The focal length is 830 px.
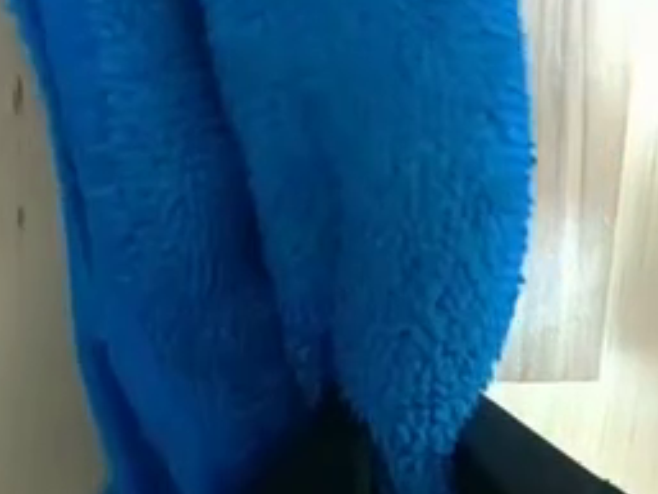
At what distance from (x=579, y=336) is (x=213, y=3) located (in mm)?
83

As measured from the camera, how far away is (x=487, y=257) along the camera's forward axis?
0.086 meters

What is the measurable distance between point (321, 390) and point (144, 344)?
2.0 centimetres

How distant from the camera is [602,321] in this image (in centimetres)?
13.9

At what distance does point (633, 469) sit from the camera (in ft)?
0.480

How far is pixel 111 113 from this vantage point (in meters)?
0.087

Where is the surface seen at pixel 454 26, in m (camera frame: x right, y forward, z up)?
(0.012, 0.084, 0.022)

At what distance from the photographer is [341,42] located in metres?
0.085

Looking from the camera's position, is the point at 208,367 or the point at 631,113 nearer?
the point at 208,367

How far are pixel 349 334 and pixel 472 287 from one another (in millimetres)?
14

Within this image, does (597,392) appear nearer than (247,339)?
No

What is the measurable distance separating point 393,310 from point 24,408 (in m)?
0.044

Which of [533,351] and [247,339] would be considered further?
[533,351]

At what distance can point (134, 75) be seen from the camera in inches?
3.43

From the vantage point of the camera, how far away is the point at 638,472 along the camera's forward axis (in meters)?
0.147

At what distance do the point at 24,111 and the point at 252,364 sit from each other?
3.7cm

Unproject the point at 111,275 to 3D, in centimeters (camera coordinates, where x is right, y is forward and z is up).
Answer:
(-2.4, 9.0, -0.3)

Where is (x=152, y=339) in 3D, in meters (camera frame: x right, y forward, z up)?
(-0.019, 0.090, -0.010)

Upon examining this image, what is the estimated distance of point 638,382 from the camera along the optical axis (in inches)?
5.70

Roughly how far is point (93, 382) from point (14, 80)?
0.035 metres

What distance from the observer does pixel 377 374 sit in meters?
0.085
